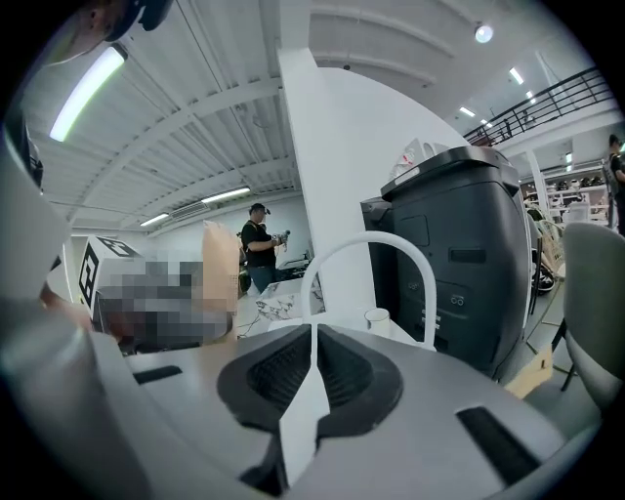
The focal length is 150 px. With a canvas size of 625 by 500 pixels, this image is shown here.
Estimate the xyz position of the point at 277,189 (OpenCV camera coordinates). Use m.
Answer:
(-0.993, -1.639, 3.735)

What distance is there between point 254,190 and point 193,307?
13.271ft

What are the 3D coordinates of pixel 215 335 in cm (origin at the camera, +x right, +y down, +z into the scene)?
(-8.1, 6.9, 9.7)

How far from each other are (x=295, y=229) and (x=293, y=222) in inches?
8.47

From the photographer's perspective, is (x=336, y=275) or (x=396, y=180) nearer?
(x=396, y=180)

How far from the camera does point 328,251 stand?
199 mm

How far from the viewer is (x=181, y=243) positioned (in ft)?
11.39

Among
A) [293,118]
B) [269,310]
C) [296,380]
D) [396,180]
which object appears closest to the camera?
[296,380]

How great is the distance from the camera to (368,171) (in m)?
1.54

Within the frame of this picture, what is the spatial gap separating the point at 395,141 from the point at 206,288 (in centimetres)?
240.3

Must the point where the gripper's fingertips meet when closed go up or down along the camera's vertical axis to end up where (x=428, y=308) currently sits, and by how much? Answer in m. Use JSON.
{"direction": "down", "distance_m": 0.034}

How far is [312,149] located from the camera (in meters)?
0.61

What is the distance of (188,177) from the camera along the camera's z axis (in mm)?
2283

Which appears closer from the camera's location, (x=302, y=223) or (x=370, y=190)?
(x=370, y=190)

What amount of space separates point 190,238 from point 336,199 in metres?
4.67

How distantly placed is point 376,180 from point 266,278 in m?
1.79

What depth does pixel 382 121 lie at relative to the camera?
1544 mm

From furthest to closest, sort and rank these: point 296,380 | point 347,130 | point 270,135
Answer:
point 270,135, point 347,130, point 296,380

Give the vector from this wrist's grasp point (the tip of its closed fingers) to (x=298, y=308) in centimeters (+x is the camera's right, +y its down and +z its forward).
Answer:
(-10.5, 33.6, 85.5)

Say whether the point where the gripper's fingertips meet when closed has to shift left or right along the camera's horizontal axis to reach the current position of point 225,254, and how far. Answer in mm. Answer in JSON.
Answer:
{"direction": "left", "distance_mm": 70}

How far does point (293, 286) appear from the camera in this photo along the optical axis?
1349mm

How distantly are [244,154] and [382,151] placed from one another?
2.25 m

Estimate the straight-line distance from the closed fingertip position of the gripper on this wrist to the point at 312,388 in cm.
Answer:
33.7

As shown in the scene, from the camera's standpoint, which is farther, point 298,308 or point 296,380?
point 298,308

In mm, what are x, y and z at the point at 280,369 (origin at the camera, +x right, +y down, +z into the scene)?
(-19, 67, 69)

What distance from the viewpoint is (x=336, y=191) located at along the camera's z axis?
62.9 centimetres

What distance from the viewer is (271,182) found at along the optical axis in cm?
328.9
